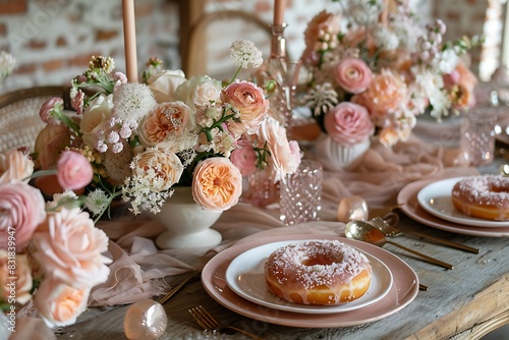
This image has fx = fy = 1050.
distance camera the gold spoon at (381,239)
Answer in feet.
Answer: Maybe 4.5 feet.
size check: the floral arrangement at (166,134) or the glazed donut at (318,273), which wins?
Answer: The floral arrangement is the larger one.
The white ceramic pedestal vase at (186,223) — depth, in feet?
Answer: It's 4.4 feet away.
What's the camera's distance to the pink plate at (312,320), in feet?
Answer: It's about 3.8 feet away.
